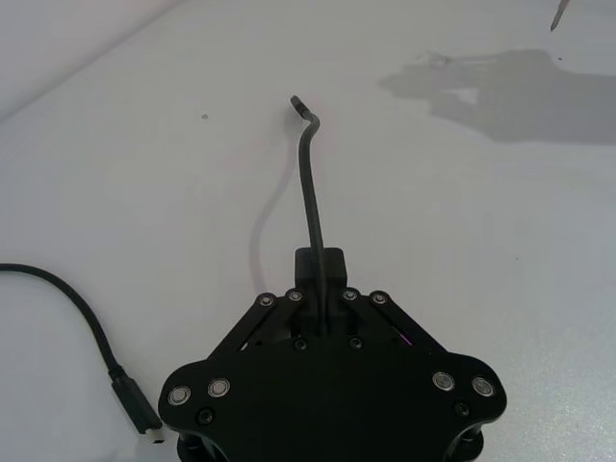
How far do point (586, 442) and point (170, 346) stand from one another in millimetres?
186

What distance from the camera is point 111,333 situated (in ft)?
0.675

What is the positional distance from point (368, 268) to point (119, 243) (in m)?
0.158

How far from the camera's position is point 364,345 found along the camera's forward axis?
4.46 inches

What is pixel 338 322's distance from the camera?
146 millimetres

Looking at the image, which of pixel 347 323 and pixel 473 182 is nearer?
pixel 347 323

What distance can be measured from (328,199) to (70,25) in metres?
0.333

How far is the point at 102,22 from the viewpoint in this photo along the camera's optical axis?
15.23 inches

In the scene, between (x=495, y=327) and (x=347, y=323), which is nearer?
(x=347, y=323)

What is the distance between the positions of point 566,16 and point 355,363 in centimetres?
34.2

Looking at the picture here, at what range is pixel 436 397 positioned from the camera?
9.7cm

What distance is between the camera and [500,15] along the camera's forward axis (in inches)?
12.35

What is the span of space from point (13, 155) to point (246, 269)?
250mm

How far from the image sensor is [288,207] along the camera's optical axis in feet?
0.771

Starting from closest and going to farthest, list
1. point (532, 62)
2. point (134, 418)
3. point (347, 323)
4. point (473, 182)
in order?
point (347, 323), point (134, 418), point (473, 182), point (532, 62)

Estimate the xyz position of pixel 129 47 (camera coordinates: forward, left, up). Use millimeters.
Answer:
(389, 185, 194)

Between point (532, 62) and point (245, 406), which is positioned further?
point (532, 62)

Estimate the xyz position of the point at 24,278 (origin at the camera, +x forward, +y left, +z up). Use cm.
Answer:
(23.8, 18.0, -2.7)

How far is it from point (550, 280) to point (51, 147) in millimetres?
367

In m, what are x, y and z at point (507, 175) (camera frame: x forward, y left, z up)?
(0.221, -0.117, 0.035)

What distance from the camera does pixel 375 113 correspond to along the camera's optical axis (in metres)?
0.271

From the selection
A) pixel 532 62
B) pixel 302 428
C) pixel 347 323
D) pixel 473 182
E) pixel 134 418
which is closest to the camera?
pixel 302 428

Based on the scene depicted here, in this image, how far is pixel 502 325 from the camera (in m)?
0.174
